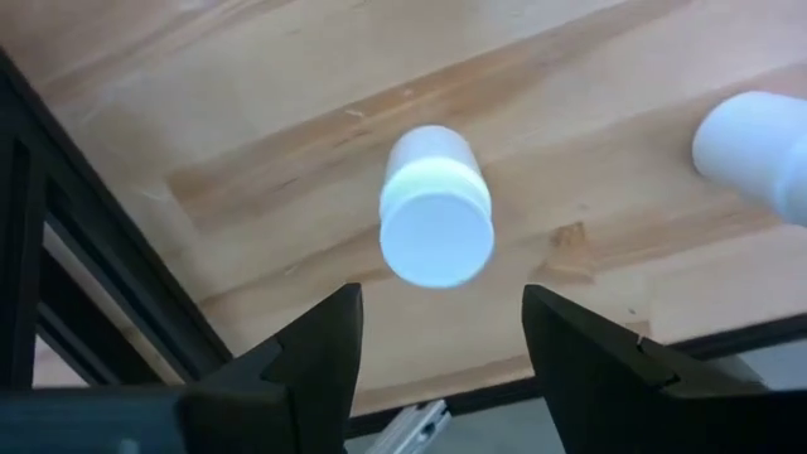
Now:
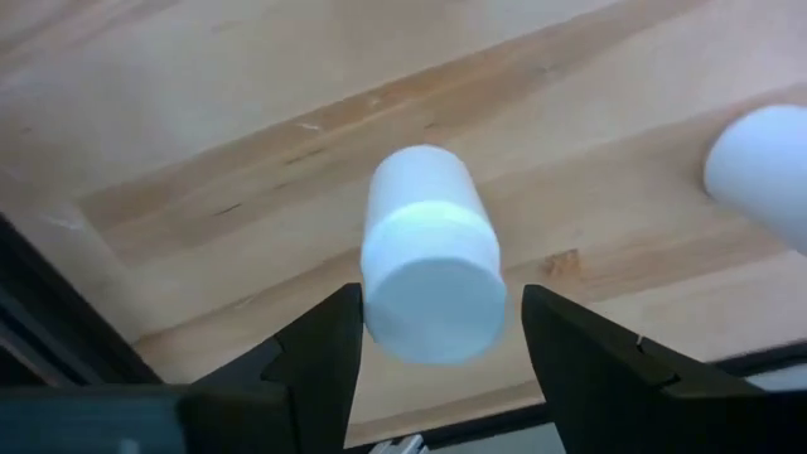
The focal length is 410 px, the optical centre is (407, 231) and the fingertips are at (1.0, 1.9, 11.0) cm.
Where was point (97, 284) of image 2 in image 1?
[176, 249]
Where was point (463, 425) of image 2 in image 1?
[485, 391]
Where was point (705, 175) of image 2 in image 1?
[693, 154]
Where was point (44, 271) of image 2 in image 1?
[137, 236]
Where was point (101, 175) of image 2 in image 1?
[187, 154]
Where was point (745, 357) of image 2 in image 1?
[748, 329]
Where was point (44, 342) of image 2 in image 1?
[135, 297]
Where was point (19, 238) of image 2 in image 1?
[119, 208]
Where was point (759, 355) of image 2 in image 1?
[761, 327]
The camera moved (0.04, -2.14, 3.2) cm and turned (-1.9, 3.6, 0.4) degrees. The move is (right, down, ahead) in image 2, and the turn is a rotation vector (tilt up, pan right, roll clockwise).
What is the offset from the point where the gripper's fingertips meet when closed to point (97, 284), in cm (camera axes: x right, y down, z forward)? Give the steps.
In image 1: (176, 249)
Lens distortion: small
Corrected for the turn = (176, 249) rotated by (1.9, -3.6, -0.4) degrees = (141, 238)
Parallax in y = 238 − 284 = -46 px
Pixels from centre = 238 − 231 = 7 px
Depth = (focal length × move down − pixels from centre × move ahead) ÷ parallax = (410 × (-2.14) − 7 × 3.2) ÷ (-46) = (-877.4 − 22.4) ÷ (-46) = -899.8 ÷ (-46) = 19.6 cm
Right of the camera ≈ -15.0 cm
Down from the camera ≈ 2.5 cm
From the fingertips = (right, down, depth) − fingertips = (-15.0, 2.5, 19.6) − (1.0, 1.9, 11.0) = (-16.0, 0.6, 8.6) cm
Between the fingers? no
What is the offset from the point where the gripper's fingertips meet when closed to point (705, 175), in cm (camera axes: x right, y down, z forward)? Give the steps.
In image 1: (693, 154)
Lens distortion: small
Corrected for the turn = (693, 154) rotated by (1.9, -3.6, -0.4) degrees = (657, 141)
Parallax in x = 657 − 705 = -48 px
Pixels from centre = 657 − 407 = 250 px
Depth = (focal length × move right − pixels from centre × move ahead) ÷ parallax = (410 × 0.04 − 250 × 3.2) ÷ (-48) = (16.4 − 800) ÷ (-48) = -783.6 ÷ (-48) = 16.3 cm
Right of the camera ≈ 12.0 cm
Down from the camera ≈ -2.3 cm
From the fingertips = (right, down, depth) − fingertips = (12.0, -2.3, 16.3) − (1.0, 1.9, 11.0) = (11.0, -4.2, 5.3) cm
Between the fingers? no
